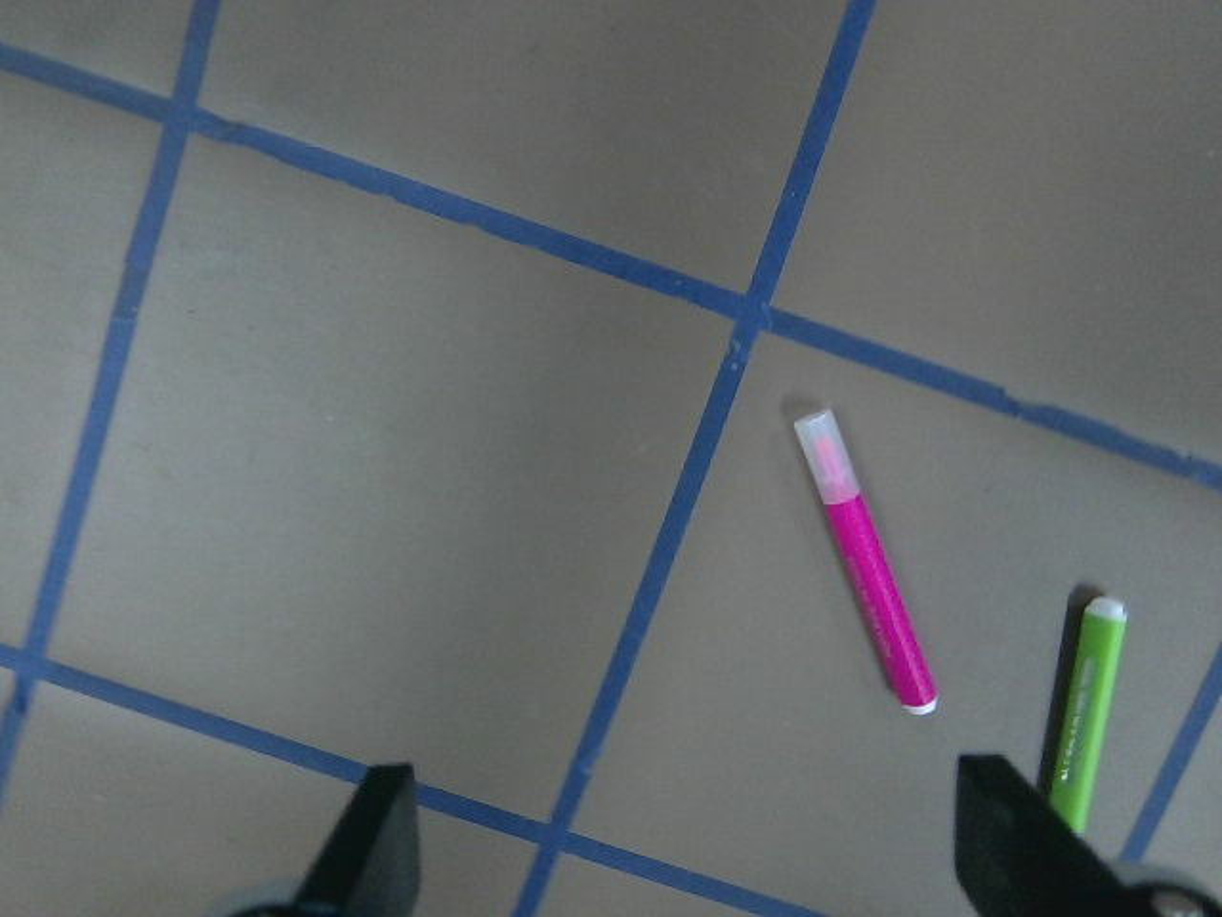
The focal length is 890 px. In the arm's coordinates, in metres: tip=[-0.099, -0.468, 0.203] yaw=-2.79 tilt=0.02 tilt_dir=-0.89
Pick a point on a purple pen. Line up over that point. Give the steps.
Purple pen: pixel (821, 438)
Going straight down, the gripper lands at: (649, 553)
Offset right in the picture ~ 0.068 m
Offset up in the picture ~ 0.047 m
Picture right, in the arm's axes = (cos(yaw), sin(yaw)) = (cos(-2.79), sin(-2.79)) = (-0.939, -0.344)
Picture up, in the arm's axes = (-sin(yaw), cos(yaw)) = (0.344, -0.939)
Move = offset right * picture right + offset up * picture up = 0.068 * (-0.939, -0.344) + 0.047 * (0.344, -0.939) = (-0.048, -0.068) m
Goal = tip + move = (-0.099, -0.468) + (-0.048, -0.068) = (-0.147, -0.536) m
Length of the move = sqrt((-0.048)**2 + (-0.068)**2) = 0.083 m
Lined up before the move (within 0.02 m)? 0.083 >= 0.02, so no
